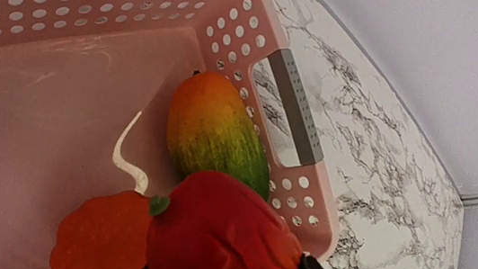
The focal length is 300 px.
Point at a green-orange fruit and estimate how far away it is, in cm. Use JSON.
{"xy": [212, 137], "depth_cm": 18.9}
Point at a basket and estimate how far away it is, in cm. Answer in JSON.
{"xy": [58, 47], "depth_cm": 18.9}
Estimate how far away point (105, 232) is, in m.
0.137
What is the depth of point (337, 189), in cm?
33.5
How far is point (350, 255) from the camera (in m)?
0.327
